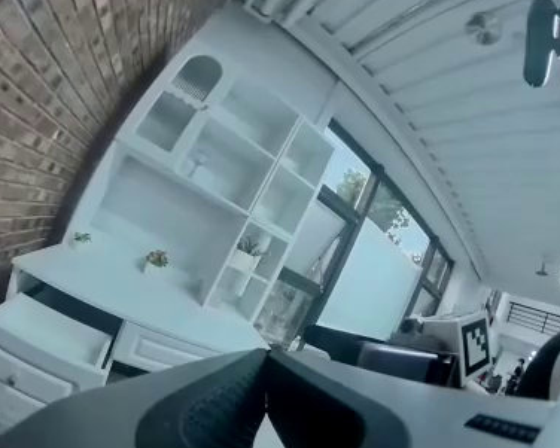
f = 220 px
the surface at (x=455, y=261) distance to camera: 3.55 m
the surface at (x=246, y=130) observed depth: 1.32 m
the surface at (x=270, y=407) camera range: 0.09 m
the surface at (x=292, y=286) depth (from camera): 2.02 m
